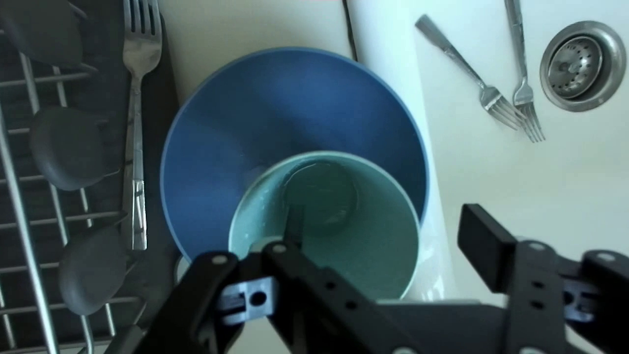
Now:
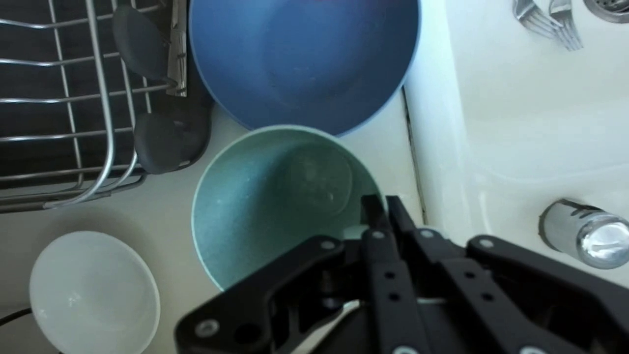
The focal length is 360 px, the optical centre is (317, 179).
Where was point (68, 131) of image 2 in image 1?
out of view
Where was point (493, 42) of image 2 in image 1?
[463, 132]
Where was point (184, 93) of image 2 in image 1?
[145, 245]
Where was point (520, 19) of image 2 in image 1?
[488, 110]
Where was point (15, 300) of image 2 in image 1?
out of view
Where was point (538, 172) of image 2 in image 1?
hidden
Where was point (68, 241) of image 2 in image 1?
out of view
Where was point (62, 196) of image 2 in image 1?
out of view
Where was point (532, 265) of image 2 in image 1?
on the gripper
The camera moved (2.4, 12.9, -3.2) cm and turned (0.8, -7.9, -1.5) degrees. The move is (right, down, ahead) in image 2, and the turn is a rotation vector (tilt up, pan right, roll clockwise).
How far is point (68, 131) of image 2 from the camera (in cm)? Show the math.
Same point in image 1: out of view, so can't triangulate
Estimated depth ≈ 31.4 cm
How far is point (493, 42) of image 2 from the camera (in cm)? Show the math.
Same point in image 1: (463, 132)
Lens distortion: small
Without the rotation = (463, 132) rotated by (-0.8, 7.9, 1.5) degrees = (526, 139)
Shift in y = 139 - 42 = 97 px
Pixels from centre = 139 - 179 = -40 px
Depth = (focal length * move down - pixels from centre * move ahead) / shift = (360 * 12.9 - (-40) * (-3.2)) / 97 = (4644 - 128) / 97 = 4516 / 97 = 46.6 cm
